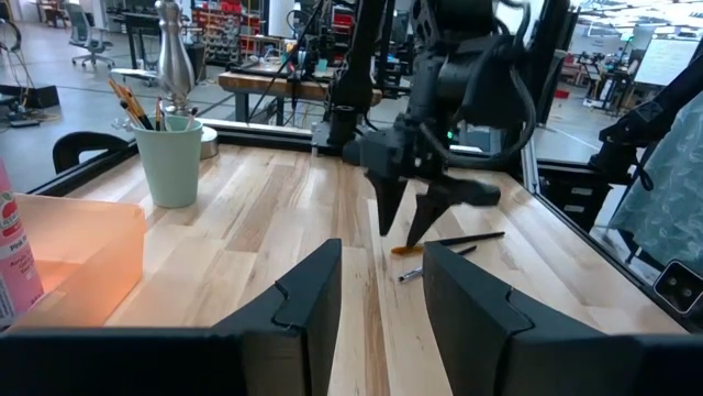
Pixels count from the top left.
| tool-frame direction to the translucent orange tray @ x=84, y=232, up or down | down |
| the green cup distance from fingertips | 41cm |
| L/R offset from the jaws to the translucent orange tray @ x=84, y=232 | 27cm left |
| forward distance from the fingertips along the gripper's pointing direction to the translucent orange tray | 22cm |
